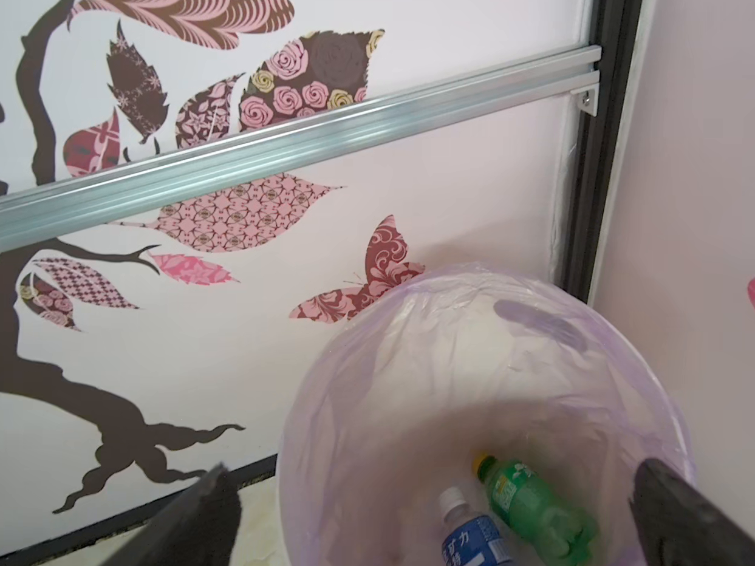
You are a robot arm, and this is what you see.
Input: Given the wrist camera frame, should the end effector be moved up or down to point directly at the green bottle at (554, 525)?
(A) up
(B) down
Output: B
Input: Work out how far left or right the green bottle at (554, 525) is from the claw.
(A) right: 0.12 m
(B) left: 0.12 m
Output: A
